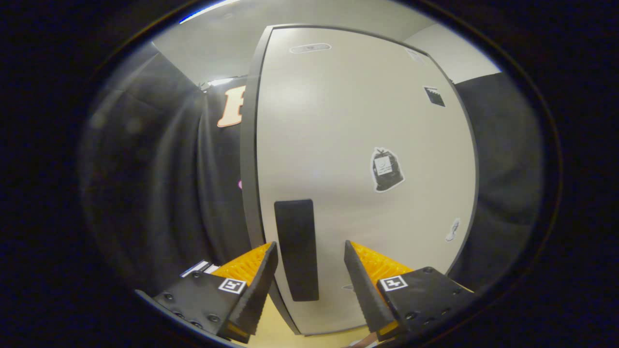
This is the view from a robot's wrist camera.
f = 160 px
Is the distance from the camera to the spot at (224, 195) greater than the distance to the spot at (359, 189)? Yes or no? yes
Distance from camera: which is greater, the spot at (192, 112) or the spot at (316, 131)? the spot at (192, 112)
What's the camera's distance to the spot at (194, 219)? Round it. about 61 centimetres
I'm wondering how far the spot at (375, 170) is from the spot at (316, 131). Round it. about 8 centimetres
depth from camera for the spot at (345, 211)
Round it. about 15 centimetres
